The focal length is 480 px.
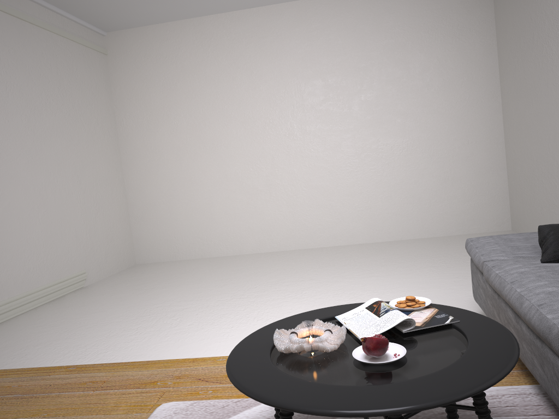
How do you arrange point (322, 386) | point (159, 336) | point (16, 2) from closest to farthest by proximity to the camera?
point (322, 386), point (159, 336), point (16, 2)

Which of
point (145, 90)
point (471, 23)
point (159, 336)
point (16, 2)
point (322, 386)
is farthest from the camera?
point (145, 90)

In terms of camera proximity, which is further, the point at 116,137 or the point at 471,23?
the point at 116,137

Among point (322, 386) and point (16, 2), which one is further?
point (16, 2)

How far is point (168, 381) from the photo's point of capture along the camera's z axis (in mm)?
2591

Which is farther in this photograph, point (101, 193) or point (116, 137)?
point (116, 137)

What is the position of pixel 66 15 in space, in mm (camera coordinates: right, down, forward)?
(-2742, -2300, 5700)

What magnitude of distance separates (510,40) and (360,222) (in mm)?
2750

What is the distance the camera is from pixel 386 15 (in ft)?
19.9

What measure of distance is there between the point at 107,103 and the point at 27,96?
1610mm

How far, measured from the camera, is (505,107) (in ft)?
19.2

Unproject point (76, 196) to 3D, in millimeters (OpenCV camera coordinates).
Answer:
(-2579, -161, 5614)

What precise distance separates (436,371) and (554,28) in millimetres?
3925

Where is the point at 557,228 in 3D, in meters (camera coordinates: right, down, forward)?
(1.33, 0.10, 2.49)

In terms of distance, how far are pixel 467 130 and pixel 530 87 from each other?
1194mm

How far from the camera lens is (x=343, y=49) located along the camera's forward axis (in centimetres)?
618

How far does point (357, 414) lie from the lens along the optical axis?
46.1 inches

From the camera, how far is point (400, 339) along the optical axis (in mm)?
1633

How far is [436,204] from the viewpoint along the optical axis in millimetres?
6206

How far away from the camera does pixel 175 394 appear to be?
2.41 metres

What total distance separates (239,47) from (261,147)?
1.34m

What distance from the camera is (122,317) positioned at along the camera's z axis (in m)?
4.04

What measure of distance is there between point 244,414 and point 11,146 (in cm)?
390
